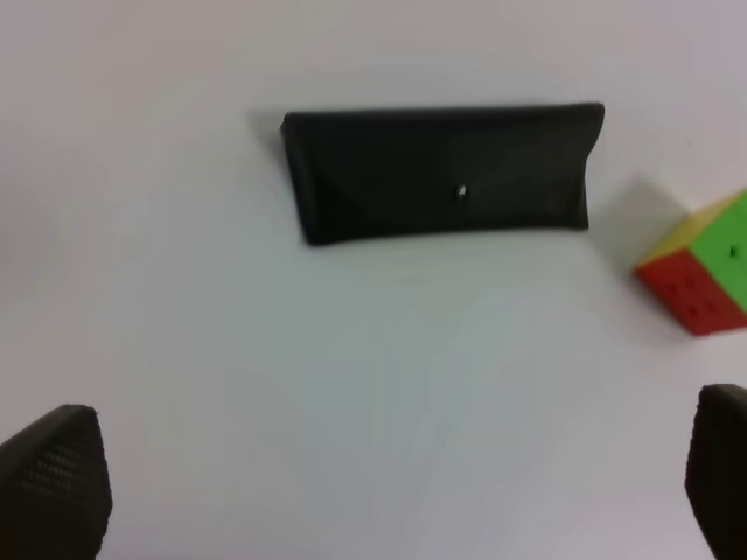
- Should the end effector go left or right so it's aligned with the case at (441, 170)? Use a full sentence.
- The side of the gripper that the case at (441, 170) is on is the right.
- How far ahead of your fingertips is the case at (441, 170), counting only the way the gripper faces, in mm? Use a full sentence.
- The remaining forward travel before the fingers are even with the case at (441, 170) is 264 millimeters.
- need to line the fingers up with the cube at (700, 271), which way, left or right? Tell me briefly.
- The cube at (700, 271) lies to the gripper's right.
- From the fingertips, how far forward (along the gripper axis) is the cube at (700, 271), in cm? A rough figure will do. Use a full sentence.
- Along where the gripper points, the separation between its tips and the cube at (700, 271) is 23 centimeters.
